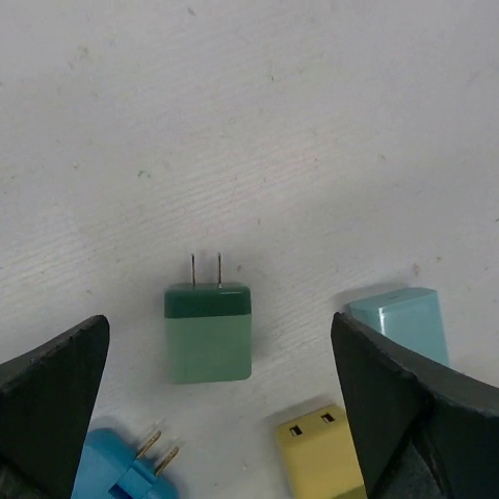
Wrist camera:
In the camera view, does sliding the yellow plug at pixel x=316, y=446 toward the green plug at pixel x=208, y=316 mean moving it left or right?
A. right B. left
B. left
If a tool sits on the right side of the yellow plug at pixel x=316, y=446 in the camera's view and pushes it sideways, will the yellow plug at pixel x=316, y=446 move away from the gripper?
A. no B. yes
A. no
A horizontal line sweeps up the photo from the bottom edge. Which of the green plug at pixel x=208, y=316 or the yellow plug at pixel x=316, y=446 does it touch first?
A. the yellow plug B. the green plug
A. the yellow plug
Reading the photo as a north-up map, which of the green plug at pixel x=208, y=316 or the yellow plug at pixel x=316, y=446 would you reach first when walking in from its southern edge?
A. the green plug B. the yellow plug
B. the yellow plug
